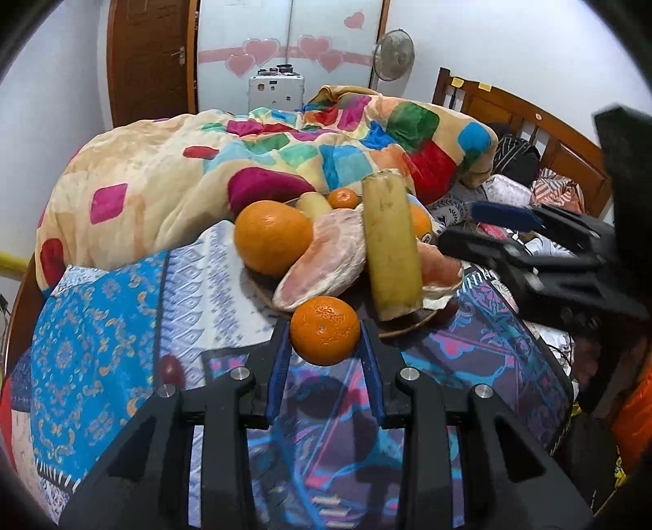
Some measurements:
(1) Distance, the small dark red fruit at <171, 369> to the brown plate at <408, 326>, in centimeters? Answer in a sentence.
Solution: The small dark red fruit at <171, 369> and the brown plate at <408, 326> are 17.0cm apart.
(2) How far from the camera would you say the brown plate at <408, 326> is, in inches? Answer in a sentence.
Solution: Looking through the camera, the brown plate at <408, 326> is about 6.6in away.
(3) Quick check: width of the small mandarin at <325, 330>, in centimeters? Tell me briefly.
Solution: Measured across, the small mandarin at <325, 330> comes to 3.2cm.
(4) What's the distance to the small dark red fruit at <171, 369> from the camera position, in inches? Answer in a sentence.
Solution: Seen from the camera, the small dark red fruit at <171, 369> lies at a depth of 5.4in.
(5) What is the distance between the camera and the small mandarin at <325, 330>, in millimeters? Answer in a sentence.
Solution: From the viewpoint of this photo, the small mandarin at <325, 330> is 106mm away.
